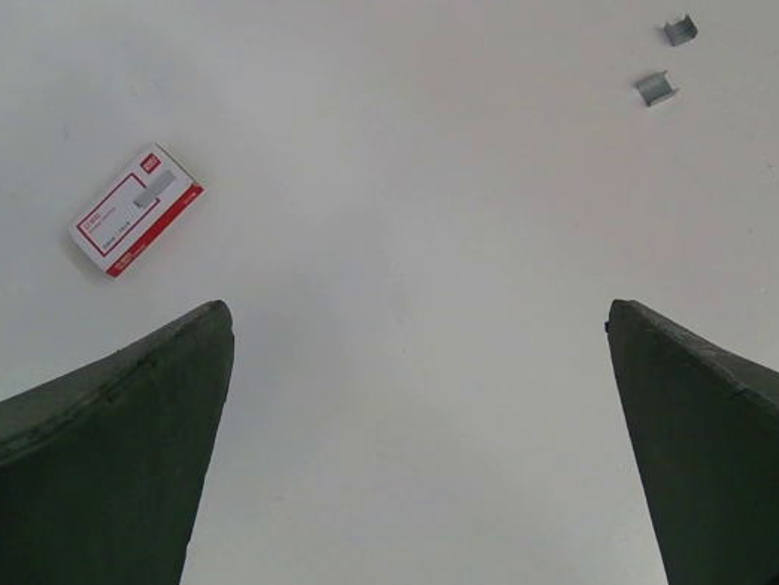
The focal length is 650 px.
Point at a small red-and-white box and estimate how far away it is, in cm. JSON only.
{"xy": [152, 188], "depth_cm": 35.4}
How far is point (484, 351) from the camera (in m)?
0.327
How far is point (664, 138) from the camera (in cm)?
34.4
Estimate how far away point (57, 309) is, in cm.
35.5
